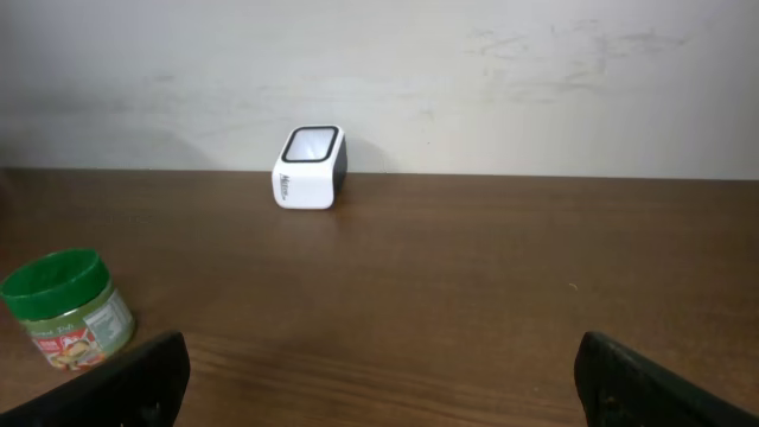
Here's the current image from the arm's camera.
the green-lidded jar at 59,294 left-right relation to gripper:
Left
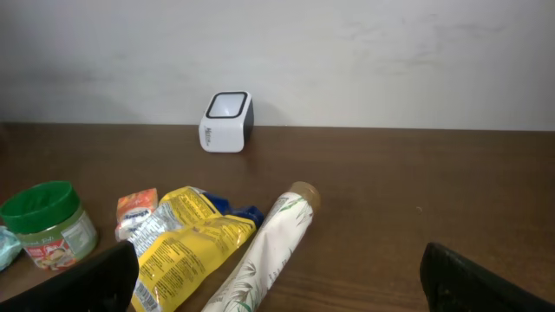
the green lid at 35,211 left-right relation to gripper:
Left
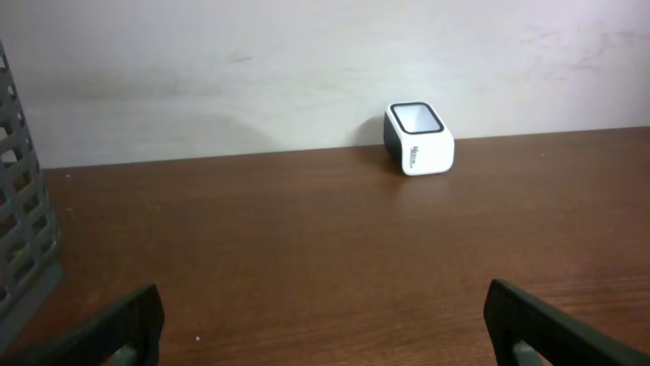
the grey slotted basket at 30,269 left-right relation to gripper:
Left
